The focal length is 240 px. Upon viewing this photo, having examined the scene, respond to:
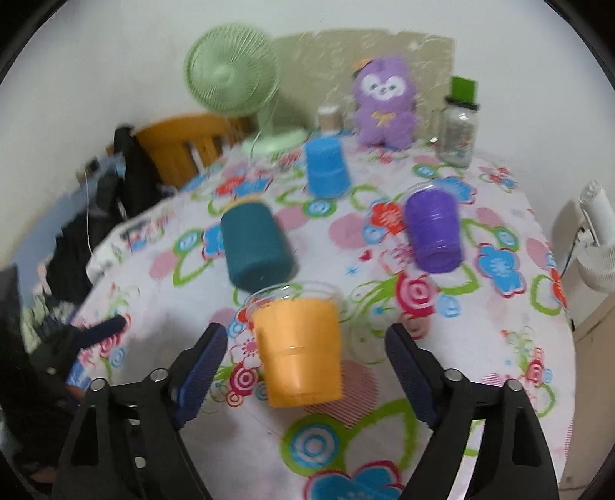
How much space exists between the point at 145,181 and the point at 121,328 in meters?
0.892

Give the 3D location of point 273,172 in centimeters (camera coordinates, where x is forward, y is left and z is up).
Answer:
(42.9, 6.3, 17.5)

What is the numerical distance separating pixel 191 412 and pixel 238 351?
0.471ft

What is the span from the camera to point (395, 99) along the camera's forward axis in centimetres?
37.1

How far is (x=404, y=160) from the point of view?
404mm

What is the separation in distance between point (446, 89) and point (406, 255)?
1.498ft

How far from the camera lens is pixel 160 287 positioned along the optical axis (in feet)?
0.903

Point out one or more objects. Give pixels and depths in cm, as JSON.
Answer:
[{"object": "teal bottle", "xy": [255, 246], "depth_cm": 22.3}, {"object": "blue cup", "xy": [325, 167], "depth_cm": 30.2}, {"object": "floral tablecloth", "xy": [378, 430], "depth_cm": 14.4}, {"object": "green fan", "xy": [234, 77], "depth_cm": 33.0}, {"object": "purple cup", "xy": [434, 233], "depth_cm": 20.5}]

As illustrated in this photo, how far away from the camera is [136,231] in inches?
20.70

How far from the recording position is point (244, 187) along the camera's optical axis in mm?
409

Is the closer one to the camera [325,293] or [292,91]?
[325,293]

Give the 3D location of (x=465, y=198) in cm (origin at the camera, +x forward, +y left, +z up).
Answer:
(30.9, -25.8, 10.5)

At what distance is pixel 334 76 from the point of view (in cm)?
44.4

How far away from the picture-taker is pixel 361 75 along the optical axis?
0.384m

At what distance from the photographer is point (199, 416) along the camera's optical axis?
0.544 ft

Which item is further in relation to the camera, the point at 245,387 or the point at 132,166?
the point at 132,166

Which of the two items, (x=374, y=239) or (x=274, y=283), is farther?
(x=374, y=239)

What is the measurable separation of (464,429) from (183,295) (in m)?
0.292
